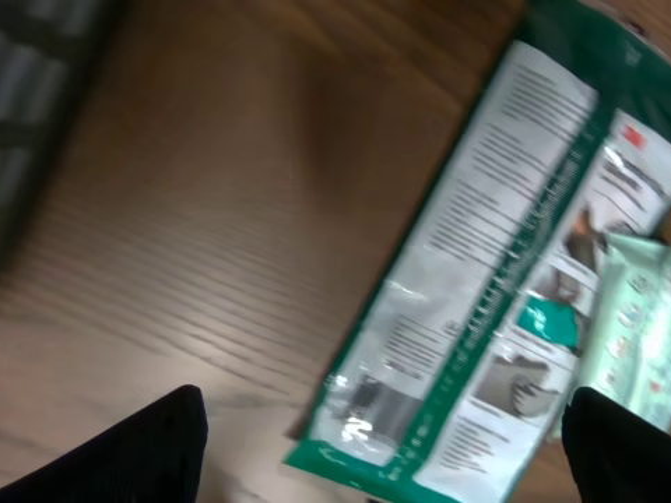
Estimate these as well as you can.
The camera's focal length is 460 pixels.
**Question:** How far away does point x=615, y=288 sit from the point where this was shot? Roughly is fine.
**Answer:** 237 mm

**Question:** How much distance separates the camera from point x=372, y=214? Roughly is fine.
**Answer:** 245 mm

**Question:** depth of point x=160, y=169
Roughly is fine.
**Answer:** 236 mm

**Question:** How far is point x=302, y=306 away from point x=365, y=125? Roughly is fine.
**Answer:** 103 mm

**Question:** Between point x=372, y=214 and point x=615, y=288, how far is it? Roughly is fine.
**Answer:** 142 mm

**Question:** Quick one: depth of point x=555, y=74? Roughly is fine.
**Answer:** 229 mm

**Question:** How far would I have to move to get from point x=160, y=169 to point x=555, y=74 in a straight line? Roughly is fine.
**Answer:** 211 mm

